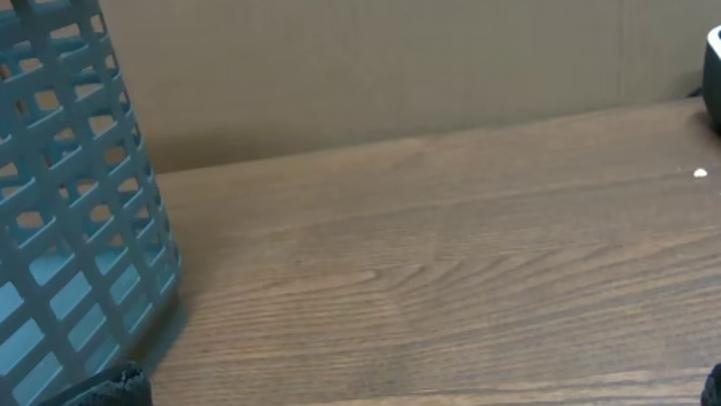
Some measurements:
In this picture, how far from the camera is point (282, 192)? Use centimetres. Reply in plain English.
Point (282, 192) is at a depth of 57.5 centimetres.
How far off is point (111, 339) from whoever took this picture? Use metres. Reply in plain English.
The distance between the lens and point (111, 339) is 0.328 metres.
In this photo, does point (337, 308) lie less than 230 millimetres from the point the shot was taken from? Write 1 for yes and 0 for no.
0
